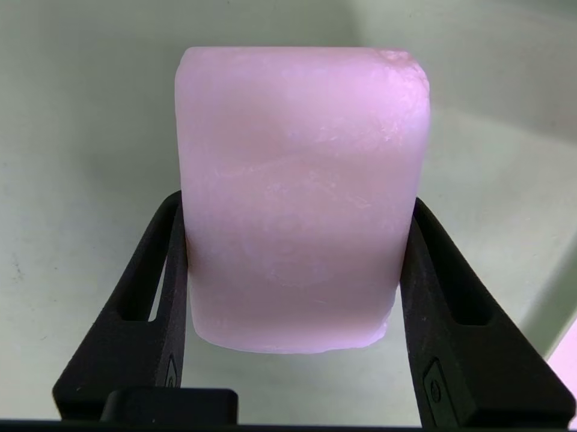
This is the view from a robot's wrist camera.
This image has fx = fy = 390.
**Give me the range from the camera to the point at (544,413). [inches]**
Looks like 2.7 in.

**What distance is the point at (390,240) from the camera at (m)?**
The point at (390,240) sits about 0.106 m away.

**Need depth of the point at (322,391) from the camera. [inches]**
Depth: 7.4 in.

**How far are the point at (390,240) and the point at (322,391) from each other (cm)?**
approx 11.3 cm

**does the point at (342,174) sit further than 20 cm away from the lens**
no

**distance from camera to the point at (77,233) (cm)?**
14.8 cm from the camera.

